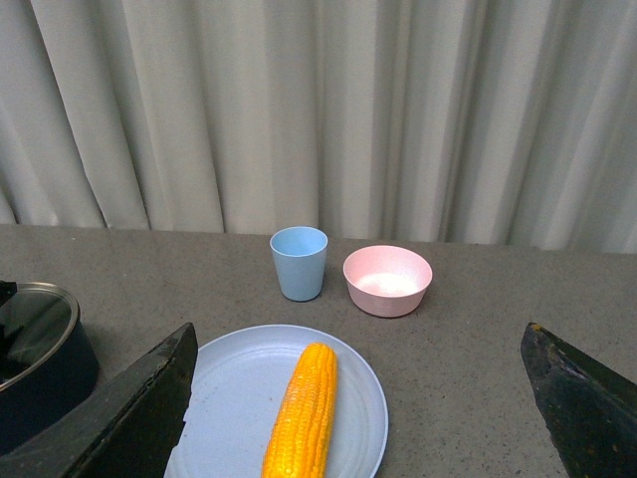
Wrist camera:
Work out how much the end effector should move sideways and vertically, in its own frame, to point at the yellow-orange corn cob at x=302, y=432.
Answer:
Left 2.2cm, then down 22.6cm
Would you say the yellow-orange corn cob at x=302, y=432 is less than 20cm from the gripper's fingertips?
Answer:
No
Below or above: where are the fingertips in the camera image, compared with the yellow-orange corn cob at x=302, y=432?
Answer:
Above
